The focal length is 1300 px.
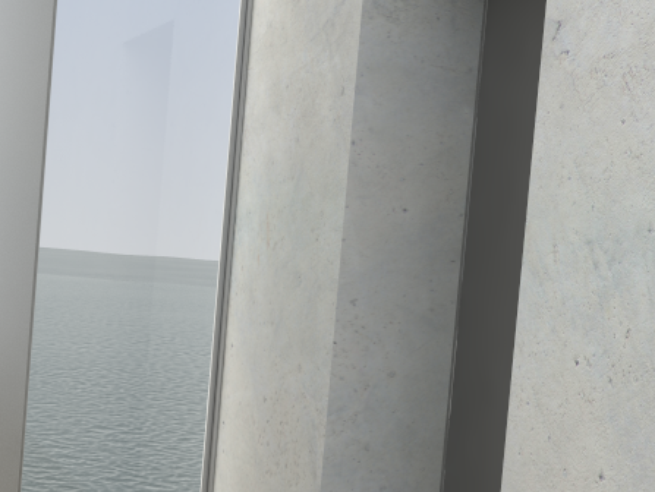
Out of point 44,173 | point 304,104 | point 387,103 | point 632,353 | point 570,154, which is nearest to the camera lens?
point 632,353

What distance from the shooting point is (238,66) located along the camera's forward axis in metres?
4.27

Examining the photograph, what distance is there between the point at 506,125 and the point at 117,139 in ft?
4.40

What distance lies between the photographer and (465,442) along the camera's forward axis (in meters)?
3.46

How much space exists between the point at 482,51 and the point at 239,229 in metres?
1.07

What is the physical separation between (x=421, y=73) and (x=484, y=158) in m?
0.28

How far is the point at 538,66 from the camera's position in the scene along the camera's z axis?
328 cm

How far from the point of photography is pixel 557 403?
245cm

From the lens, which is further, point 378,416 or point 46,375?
point 46,375

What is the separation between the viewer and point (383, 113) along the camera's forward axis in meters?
3.46

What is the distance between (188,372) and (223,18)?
117 cm

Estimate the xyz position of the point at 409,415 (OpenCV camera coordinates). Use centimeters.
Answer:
(22, 46, 353)

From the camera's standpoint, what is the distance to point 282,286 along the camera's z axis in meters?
3.81

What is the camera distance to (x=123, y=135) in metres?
4.14

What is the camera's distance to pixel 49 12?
392 centimetres

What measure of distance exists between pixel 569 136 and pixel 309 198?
1.28 meters

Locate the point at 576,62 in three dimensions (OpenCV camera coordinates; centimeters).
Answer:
(46, -34, 248)

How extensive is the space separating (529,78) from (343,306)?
746mm

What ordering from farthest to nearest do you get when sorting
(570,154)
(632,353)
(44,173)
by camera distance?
(44,173) > (570,154) > (632,353)

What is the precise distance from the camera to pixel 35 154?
3921 millimetres

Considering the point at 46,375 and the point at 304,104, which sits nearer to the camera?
the point at 304,104

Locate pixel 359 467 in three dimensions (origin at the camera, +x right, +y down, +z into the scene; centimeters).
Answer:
(8, 59, 348)

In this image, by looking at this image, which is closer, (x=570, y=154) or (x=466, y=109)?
(x=570, y=154)
